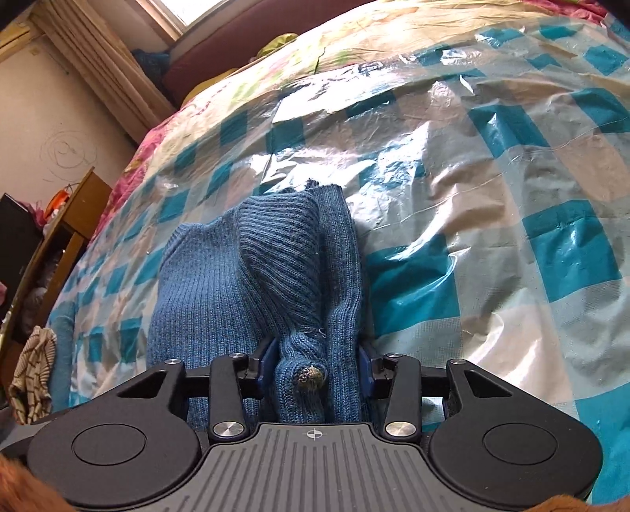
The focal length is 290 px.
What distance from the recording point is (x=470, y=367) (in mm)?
79

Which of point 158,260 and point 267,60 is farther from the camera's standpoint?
point 267,60

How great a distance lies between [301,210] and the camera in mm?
160

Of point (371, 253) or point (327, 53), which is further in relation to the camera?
point (327, 53)

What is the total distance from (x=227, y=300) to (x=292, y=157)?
20.1 cm

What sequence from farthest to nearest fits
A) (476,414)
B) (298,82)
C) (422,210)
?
(298,82), (422,210), (476,414)

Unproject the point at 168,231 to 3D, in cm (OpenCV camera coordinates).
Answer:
(-21.6, -5.9, 38.9)

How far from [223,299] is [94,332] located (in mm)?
359

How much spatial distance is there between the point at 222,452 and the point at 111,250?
66.5 centimetres

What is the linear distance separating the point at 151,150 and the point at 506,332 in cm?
106.2

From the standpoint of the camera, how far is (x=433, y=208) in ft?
0.60

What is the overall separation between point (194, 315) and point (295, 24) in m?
2.00

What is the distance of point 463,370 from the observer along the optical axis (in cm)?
7.8

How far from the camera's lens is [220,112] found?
61.7cm

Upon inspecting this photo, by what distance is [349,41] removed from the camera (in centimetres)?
47.3

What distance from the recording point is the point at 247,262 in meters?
0.15

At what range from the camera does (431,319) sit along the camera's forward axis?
0.480 ft

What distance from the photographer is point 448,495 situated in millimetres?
36

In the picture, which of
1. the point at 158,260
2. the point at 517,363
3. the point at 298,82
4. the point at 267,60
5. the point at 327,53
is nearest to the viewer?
the point at 517,363

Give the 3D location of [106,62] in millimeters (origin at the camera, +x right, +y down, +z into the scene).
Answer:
(-1596, -1600, 1365)

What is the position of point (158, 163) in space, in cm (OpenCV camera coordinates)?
(-42.1, -29.0, 66.7)

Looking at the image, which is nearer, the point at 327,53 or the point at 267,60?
the point at 327,53

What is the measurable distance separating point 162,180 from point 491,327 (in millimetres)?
552
